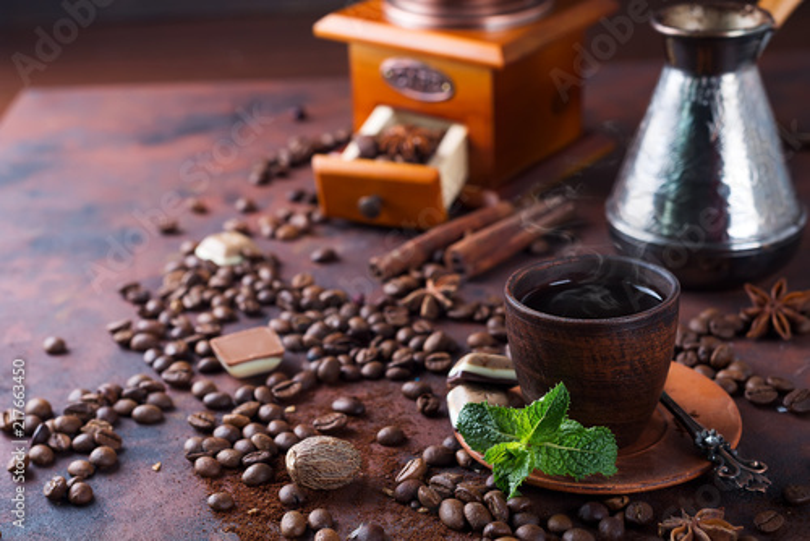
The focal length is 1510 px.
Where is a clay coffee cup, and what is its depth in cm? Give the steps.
Position in the image: (595, 336)
Edge pixels: (533, 264), (655, 407)
Apparent span = √((655 - 533)² + (407 - 264)²) = 188 px
Physical span ≈ 6.7 cm
Depth = focal length · physical span / apparent span = 1510 · 6.7 / 188 = 53.8 cm
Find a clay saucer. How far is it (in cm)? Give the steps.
Position in the image: (660, 441)
Edge pixels: (530, 483), (734, 405)
Apparent span = √((734 - 530)² + (483 - 405)²) = 218 px
Physical span ≈ 8.0 cm
Depth = focal length · physical span / apparent span = 1510 · 8.0 / 218 = 55.4 cm
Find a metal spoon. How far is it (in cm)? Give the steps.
Position in the image: (721, 454)
Edge pixels: (661, 397), (763, 491)
Apparent span = √((763 - 661)² + (491 - 397)²) = 139 px
Physical span ≈ 4.9 cm
Depth = focal length · physical span / apparent span = 1510 · 4.9 / 139 = 53.2 cm
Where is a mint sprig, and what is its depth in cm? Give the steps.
Position in the image: (537, 441)
Edge pixels: (457, 428), (618, 451)
Apparent span = √((618 - 457)² + (451 - 428)²) = 163 px
Physical span ≈ 5.7 cm
Depth = focal length · physical span / apparent span = 1510 · 5.7 / 163 = 52.8 cm
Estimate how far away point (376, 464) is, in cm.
57.5
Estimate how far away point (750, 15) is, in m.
0.667
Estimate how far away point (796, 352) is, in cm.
63.3
